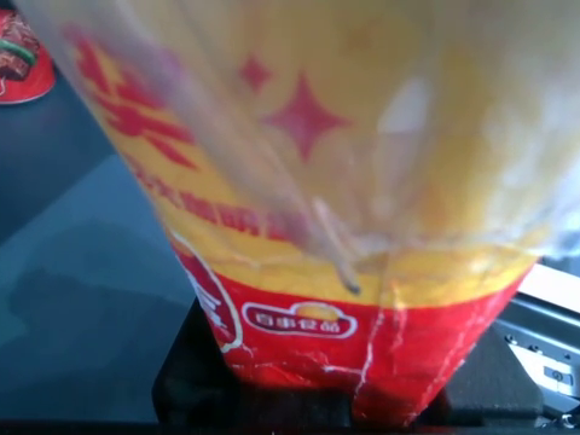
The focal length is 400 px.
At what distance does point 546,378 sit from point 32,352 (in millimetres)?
386

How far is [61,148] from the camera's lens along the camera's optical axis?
28.0 centimetres

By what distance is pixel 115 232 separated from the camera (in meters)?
0.250

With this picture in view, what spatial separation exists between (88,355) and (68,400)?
22mm

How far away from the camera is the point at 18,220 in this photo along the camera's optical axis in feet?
0.779

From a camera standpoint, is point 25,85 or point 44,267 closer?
point 44,267

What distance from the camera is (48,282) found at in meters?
0.219

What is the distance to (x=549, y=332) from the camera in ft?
1.204

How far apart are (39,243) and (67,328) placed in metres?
0.058

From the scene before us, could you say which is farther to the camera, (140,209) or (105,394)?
(140,209)

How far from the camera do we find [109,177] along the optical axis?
0.906ft

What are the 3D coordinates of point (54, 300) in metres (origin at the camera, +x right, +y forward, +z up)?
(-0.128, 0.214, -0.045)

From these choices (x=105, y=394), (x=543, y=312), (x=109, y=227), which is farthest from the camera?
(x=543, y=312)

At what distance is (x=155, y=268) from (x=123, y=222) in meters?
0.040

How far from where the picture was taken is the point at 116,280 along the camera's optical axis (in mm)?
231

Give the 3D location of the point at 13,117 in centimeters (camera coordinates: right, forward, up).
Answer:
(-19.9, 28.5, 7.2)

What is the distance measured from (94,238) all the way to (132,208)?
0.107 feet

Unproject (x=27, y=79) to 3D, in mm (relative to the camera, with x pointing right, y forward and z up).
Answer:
(-191, 287, 101)

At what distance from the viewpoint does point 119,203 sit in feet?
0.869

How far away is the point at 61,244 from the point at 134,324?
0.069 m

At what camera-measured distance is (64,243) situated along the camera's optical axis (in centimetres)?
23.6

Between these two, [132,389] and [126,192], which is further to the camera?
[126,192]

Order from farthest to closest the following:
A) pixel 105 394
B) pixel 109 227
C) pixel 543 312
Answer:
1. pixel 543 312
2. pixel 109 227
3. pixel 105 394
